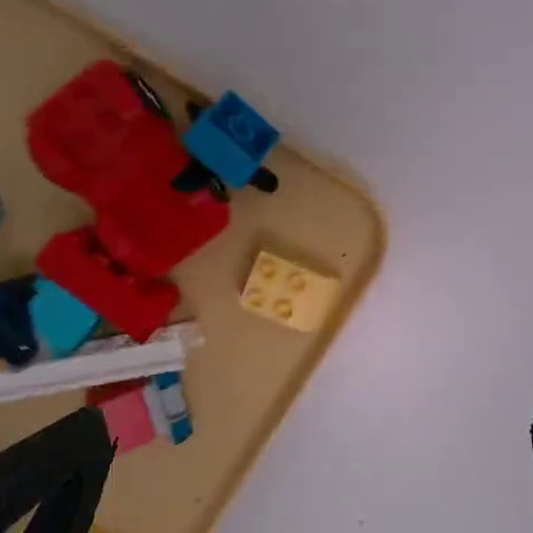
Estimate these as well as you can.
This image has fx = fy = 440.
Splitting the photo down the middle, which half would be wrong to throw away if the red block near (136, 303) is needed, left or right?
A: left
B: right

A

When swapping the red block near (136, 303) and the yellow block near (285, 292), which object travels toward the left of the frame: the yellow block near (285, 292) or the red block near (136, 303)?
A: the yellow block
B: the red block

A

